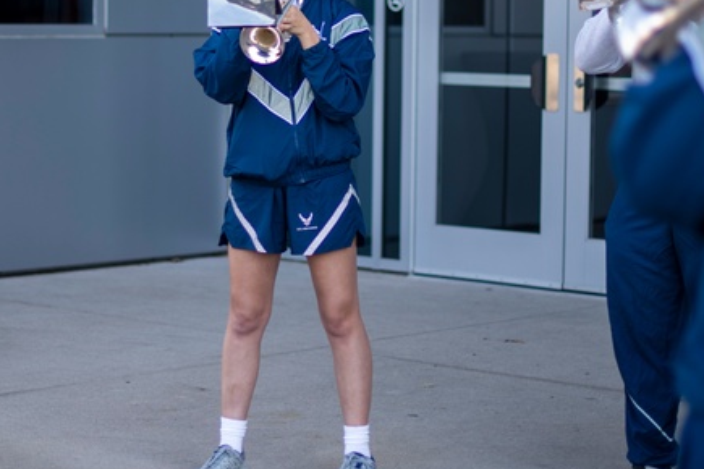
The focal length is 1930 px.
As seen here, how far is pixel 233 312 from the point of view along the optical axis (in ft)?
19.5

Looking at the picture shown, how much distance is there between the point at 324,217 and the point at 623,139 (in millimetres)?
3223

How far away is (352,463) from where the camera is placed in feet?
19.5

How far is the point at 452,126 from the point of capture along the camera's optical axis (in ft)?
35.0

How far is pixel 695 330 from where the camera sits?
2.69m

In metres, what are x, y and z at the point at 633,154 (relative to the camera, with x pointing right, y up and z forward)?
(0.38, 0.11, 2.60)

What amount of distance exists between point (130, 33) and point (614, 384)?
4.48 m

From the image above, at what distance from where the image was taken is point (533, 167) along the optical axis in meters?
10.3

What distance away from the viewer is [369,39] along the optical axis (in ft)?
19.4

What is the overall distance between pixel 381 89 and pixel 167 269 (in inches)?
63.9

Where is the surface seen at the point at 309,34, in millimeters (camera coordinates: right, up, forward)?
(-123, 587, 5637)

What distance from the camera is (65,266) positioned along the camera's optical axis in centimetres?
1101

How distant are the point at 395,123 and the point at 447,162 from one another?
1.52 ft

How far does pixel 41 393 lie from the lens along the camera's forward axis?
24.7ft

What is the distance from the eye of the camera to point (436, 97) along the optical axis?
1069 centimetres

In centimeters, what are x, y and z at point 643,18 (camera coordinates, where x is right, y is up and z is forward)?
(41, 31, 273)
